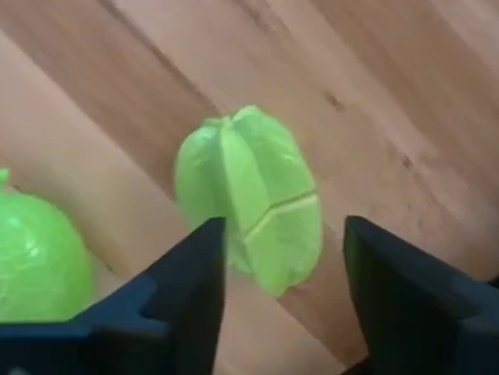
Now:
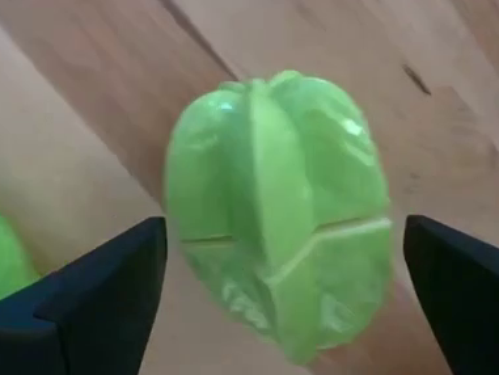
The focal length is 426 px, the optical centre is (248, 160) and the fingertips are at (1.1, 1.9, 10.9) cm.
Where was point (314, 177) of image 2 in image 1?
[266, 175]
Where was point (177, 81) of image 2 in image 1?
[175, 112]
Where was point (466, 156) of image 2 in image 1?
[372, 149]
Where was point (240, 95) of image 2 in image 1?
[215, 128]
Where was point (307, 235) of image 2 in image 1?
[265, 210]
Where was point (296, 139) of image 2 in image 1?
[251, 155]
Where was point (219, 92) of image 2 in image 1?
[203, 127]
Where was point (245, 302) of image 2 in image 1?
[235, 257]
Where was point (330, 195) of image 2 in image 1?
[277, 185]
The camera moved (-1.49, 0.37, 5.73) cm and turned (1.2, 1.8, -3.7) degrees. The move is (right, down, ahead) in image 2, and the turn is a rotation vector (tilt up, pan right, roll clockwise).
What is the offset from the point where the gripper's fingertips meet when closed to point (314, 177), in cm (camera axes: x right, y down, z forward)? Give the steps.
In image 1: (266, 175)
Lens distortion: small
Corrected for the turn = (266, 175) rotated by (-1.2, -1.8, 3.7) degrees = (251, 185)
Shift in x = 251 - 314 = -63 px
Pixels from centre = 251 - 248 = 3 px
Depth = (focal length * move right - pixels from centre * move ahead) / shift = (426 * (-1.49) - 3 * 5.73) / (-63) = (-634.74 - 17.19) / (-63) = -651.93 / (-63) = 10.3 cm
Right of the camera = (x - centre x) * depth / focal length = (314 - 248) * 10.3 / 426 = 1.6 cm
Down from the camera = (y - centre y) * depth / focal length = (177 - 160) * 10.3 / 426 = 0.4 cm
Offset = (right, down, depth) - fingertips = (1.6, 0.4, 10.3) - (1.1, 1.9, 10.9) = (0.5, -1.5, -0.6) cm
Would closing now pinch that exact spot? maybe
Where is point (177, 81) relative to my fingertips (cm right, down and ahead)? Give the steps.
In image 1: (175, 112)
Lens distortion: small
Corrected for the turn = (175, 112) rotated by (-1.2, -1.8, 3.7) degrees = (164, 116)
Shift in y = 116 - 81 = 35 px
Pixels from centre = 116 - 160 = -44 px
Depth = (focal length * move down - pixels from centre * move ahead) / shift = (426 * 0.37 - (-44) * 5.73) / 35 = (157.62 - (-252.12)) / 35 = 409.74 / 35 = 11.7 cm
Right of the camera = (x - centre x) * depth / focal length = (177 - 248) * 11.7 / 426 = -1.9 cm
Down from the camera = (y - centre y) * depth / focal length = (81 - 160) * 11.7 / 426 = -2.2 cm
Offset = (right, down, depth) - fingertips = (-1.9, -2.2, 11.7) - (1.1, 1.9, 10.9) = (-3.0, -4.1, 0.8) cm
Would closing now pinch that exact spot? no
